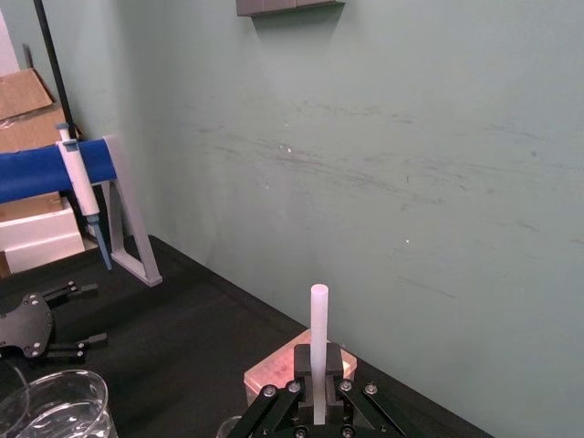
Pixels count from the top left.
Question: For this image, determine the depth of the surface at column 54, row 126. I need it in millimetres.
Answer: 1508 millimeters

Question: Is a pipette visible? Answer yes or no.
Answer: yes

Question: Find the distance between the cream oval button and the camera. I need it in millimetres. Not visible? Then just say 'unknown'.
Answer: unknown

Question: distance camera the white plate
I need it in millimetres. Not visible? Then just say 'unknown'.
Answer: unknown

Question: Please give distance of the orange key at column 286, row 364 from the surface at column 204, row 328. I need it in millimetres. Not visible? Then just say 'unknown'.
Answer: unknown

